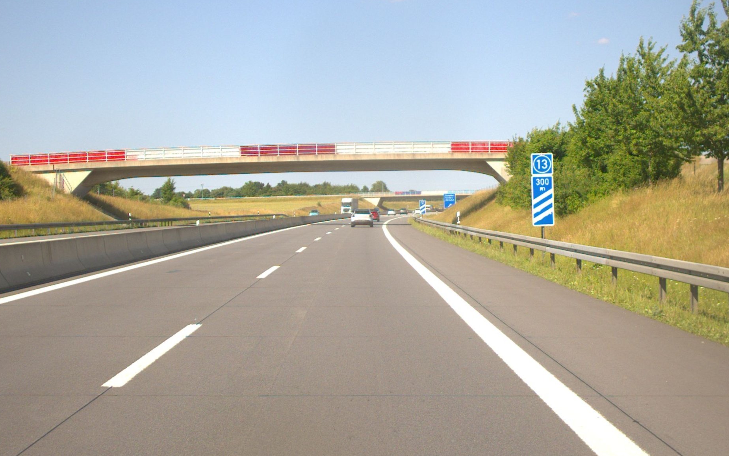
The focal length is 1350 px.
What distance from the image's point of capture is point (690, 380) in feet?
39.3

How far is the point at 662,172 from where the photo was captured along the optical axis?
201 ft

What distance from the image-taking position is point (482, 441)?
8.80 m

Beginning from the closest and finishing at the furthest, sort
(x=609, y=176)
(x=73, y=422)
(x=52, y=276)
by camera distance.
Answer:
(x=73, y=422)
(x=52, y=276)
(x=609, y=176)

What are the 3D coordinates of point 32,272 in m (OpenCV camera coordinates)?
(-6.48, 0.86, 26.32)

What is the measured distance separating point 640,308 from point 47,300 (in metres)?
9.28

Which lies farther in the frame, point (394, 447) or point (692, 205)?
point (692, 205)

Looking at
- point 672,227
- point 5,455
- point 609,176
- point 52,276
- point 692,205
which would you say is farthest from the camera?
point 609,176

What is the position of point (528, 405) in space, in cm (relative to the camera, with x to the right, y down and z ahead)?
(126, 135, 1036)

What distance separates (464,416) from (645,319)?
9.07 metres

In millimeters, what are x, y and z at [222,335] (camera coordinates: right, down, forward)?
(-1674, 1251, 15879)

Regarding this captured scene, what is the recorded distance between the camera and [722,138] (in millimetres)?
48929

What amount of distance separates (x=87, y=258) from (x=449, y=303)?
13.3 metres

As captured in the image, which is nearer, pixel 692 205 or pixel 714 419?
pixel 714 419

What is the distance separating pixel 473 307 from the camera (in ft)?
67.0

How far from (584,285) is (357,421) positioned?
16.8 meters

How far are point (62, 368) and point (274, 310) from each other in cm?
713

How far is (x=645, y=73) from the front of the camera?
59.0 metres

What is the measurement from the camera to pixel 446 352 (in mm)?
13989

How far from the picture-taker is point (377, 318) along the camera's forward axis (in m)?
18.3

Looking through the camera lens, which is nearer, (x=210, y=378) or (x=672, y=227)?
(x=210, y=378)

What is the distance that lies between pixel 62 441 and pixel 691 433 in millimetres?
4211

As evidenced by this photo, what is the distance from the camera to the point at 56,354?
13850 mm
